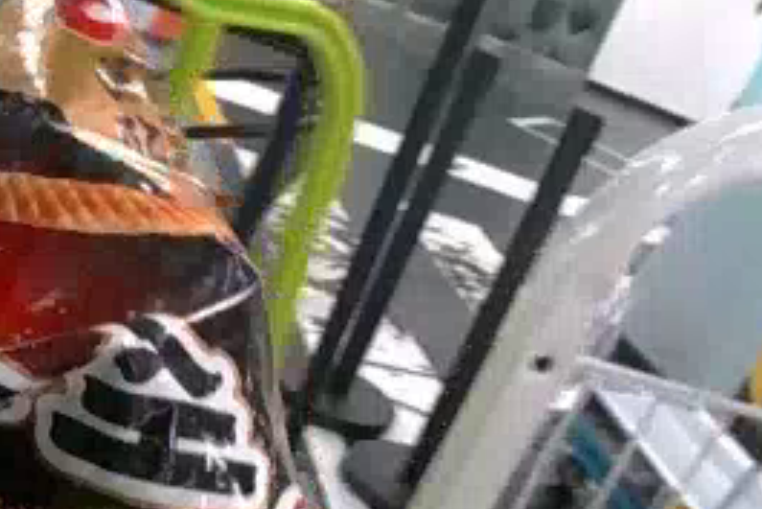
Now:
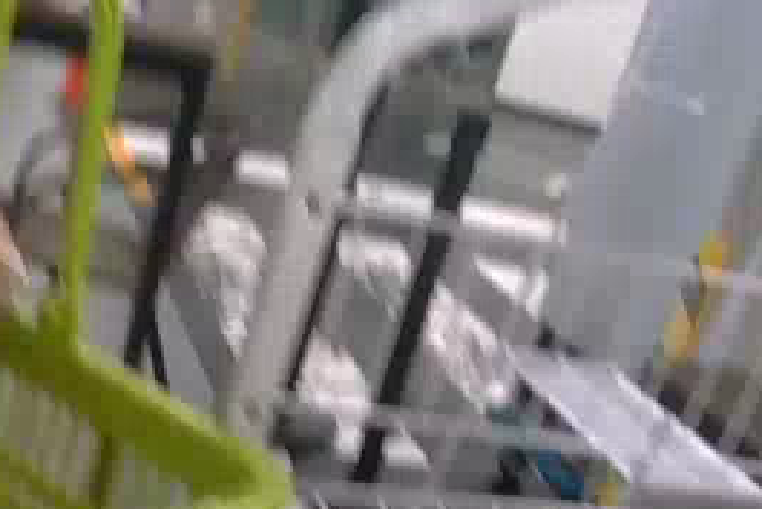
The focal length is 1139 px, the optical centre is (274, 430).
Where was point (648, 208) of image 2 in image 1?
[754, 236]
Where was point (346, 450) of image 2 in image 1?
[399, 428]
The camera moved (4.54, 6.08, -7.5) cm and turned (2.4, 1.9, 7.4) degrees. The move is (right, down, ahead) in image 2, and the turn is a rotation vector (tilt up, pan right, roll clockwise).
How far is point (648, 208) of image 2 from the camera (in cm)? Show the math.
In image 1: (754, 236)
Lens distortion: small
With the camera's turn undone = (754, 236) rotated by (-2.4, -1.9, -7.4) degrees = (682, 230)
Shift in x = 682 - 648 = 34 px
Pixels from centre = 682 - 274 = 408 px
Depth = (focal length × move right - pixels from centre × move ahead) / shift = (1139 × 4.54 - 408 × (-7.5)) / 34 = (5171.06 - (-3060)) / 34 = 8231.06 / 34 = 242.1 cm
